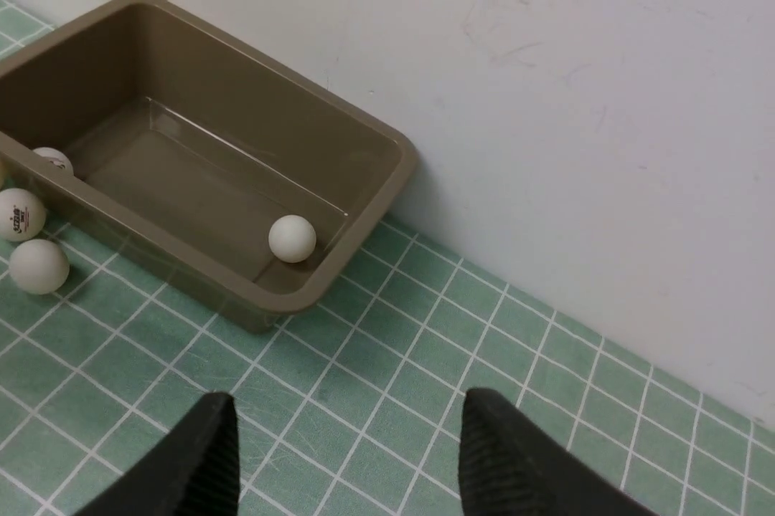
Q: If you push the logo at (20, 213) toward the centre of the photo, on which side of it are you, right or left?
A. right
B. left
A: B
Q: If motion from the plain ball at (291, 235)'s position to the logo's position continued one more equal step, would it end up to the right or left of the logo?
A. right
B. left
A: B
